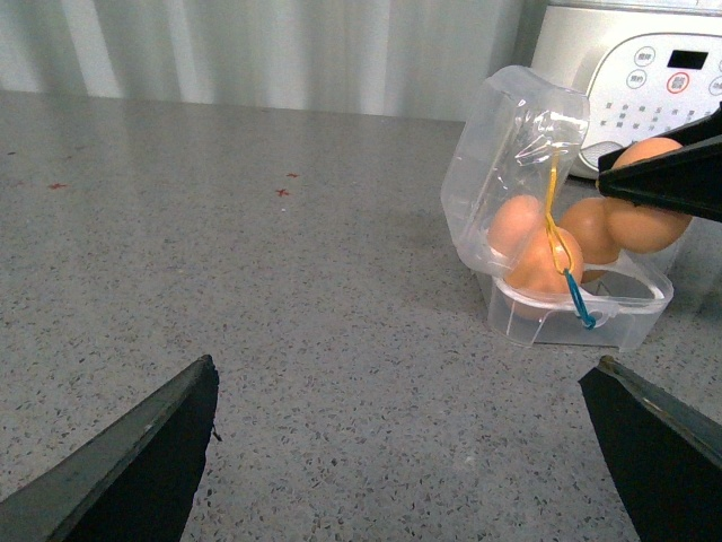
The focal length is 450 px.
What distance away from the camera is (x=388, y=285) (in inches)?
12.22

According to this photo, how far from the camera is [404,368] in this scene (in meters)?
0.242

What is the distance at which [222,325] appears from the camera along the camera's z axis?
0.867 ft

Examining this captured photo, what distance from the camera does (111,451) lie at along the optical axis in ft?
0.228

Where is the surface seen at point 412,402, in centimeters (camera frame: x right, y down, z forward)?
(2.6, 6.1, 22.2)

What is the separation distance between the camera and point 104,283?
0.293 metres

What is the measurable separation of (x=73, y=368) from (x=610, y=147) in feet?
1.653

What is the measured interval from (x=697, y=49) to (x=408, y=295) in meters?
0.375

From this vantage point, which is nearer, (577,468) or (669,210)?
(577,468)

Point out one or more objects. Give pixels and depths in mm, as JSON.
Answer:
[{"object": "white cooker", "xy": [632, 68], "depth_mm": 427}, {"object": "egg", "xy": [649, 220], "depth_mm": 230}, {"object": "box", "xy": [575, 322], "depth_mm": 252}]

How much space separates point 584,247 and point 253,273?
0.217 m

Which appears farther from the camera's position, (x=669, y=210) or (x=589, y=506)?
(x=669, y=210)

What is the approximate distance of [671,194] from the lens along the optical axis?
210 mm

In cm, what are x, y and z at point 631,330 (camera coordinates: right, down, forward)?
(15.4, 3.0, 25.4)

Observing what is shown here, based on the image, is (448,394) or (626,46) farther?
(626,46)

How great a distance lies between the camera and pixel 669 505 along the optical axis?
3.07 inches

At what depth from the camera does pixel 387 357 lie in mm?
249

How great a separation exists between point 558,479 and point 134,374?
0.206 metres
